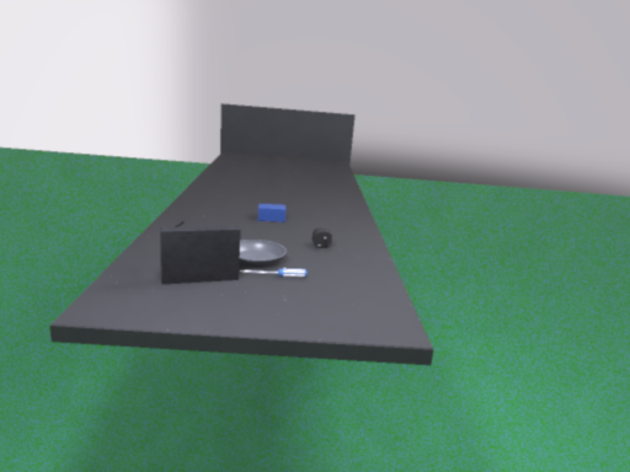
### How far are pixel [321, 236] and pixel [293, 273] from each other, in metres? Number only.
0.192

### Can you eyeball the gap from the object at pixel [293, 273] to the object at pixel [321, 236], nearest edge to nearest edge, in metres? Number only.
0.151

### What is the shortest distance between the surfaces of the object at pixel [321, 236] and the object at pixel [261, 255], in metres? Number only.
0.090

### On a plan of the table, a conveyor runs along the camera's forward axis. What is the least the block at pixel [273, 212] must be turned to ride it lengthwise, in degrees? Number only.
83

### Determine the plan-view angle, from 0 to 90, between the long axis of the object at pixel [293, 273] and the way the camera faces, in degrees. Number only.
83

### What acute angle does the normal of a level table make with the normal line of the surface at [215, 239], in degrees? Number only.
90

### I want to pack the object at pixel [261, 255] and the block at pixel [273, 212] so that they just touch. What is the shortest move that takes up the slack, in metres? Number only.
0.209

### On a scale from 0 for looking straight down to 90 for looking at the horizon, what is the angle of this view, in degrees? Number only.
72

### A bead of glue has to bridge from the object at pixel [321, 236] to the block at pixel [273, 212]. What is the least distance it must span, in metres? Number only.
0.167

